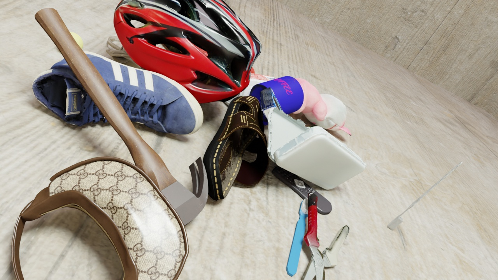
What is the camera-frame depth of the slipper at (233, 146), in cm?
58.5
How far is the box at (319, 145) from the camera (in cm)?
63.0
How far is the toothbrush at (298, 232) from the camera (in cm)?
53.2
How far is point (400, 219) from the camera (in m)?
0.619
